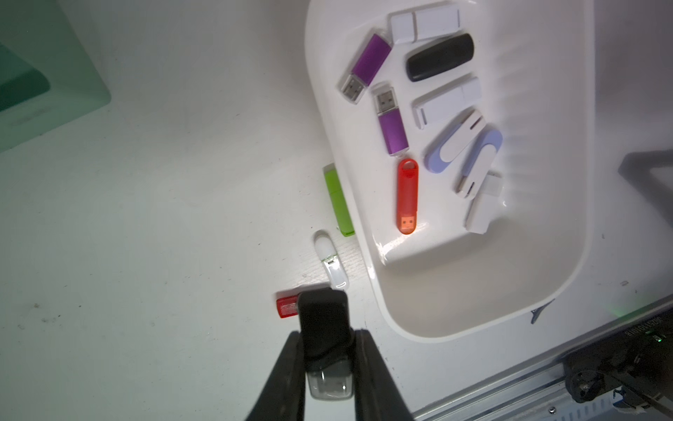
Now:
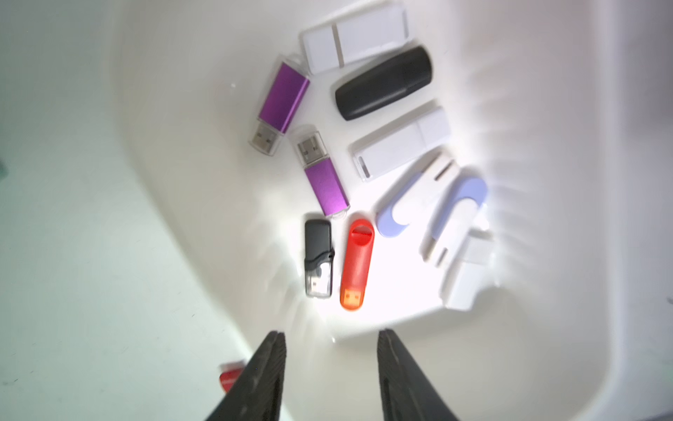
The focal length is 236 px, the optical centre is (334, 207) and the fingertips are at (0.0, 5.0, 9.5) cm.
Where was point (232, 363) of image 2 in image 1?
[287, 291]
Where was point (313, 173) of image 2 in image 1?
[384, 119]
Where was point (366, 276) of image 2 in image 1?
[415, 205]
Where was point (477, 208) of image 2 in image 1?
[495, 152]
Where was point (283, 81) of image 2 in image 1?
[373, 46]
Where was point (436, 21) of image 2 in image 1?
[478, 18]
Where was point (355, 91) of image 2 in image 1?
[422, 60]
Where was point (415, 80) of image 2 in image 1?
[462, 56]
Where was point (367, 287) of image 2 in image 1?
[417, 214]
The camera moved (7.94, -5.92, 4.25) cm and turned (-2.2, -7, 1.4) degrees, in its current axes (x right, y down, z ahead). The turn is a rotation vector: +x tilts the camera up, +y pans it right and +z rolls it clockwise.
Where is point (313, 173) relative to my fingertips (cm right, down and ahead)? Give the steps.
Same point in image 1: (384, 119)
Lens distortion: small
With the camera's turn undone = (384, 119) rotated by (2.2, 7, -1.4) degrees = (414, 104)
Parallax in x = 414 - 313 = 101 px
Pixels from centre = 414 - 334 = 80 px
Depth = (focal length * move right - pixels from centre * move ahead) / parallax = (236 * 7.94 - 80 * 4.25) / 101 = (1873.84 - 340) / 101 = 1533.84 / 101 = 15.2 cm
Right of the camera = (x - centre x) * depth / focal length = (313 - 334) * 15.2 / 236 = -1.4 cm
Down from the camera = (y - centre y) * depth / focal length = (173 - 207) * 15.2 / 236 = -2.2 cm
Offset = (right, down, depth) - fingertips = (-1.4, -2.2, 15.2) - (0.0, 5.0, 9.5) = (-1.4, -7.2, 5.7) cm
Between the fingers? no
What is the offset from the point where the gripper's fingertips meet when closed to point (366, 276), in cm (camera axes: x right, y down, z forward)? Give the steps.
Same point in image 1: (415, 205)
Lens distortion: small
With the camera's turn undone = (415, 205) rotated by (2.2, 7, -1.4) degrees = (449, 193)
Parallax in x = 449 - 366 = 83 px
Pixels from centre = 449 - 334 = 115 px
Depth = (focal length * move right - pixels from centre * move ahead) / parallax = (236 * 7.94 - 115 * 4.25) / 83 = (1873.84 - 488.75) / 83 = 1385.09 / 83 = 16.7 cm
Right of the camera ~ 2.3 cm
Down from the camera ~ 4.6 cm
Offset = (right, down, depth) - fingertips = (2.3, 4.6, 16.7) - (0.0, 5.0, 9.5) = (2.3, -0.4, 7.2) cm
Between the fingers? no
